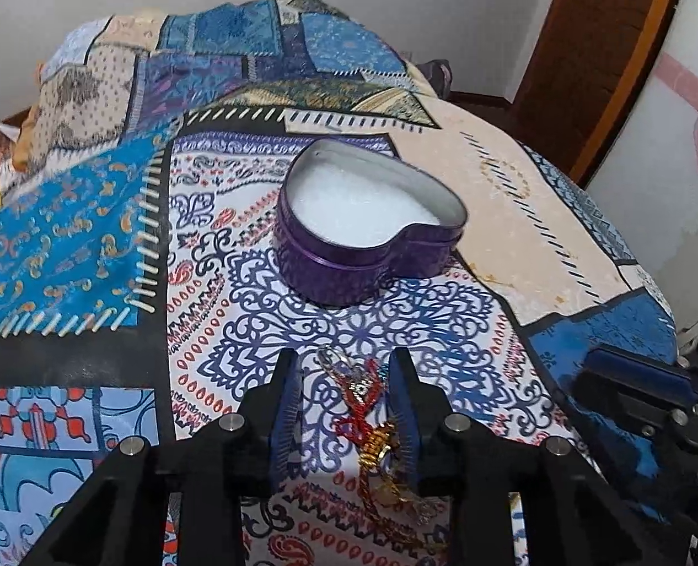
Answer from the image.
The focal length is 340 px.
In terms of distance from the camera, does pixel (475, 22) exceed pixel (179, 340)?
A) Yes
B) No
A

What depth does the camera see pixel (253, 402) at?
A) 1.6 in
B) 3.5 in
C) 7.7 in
B

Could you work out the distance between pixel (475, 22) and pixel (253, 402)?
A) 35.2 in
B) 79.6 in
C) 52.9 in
B

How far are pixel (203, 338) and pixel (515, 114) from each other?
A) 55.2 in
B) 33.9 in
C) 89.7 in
C

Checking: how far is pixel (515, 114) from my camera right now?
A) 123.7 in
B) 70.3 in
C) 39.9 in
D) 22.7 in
B

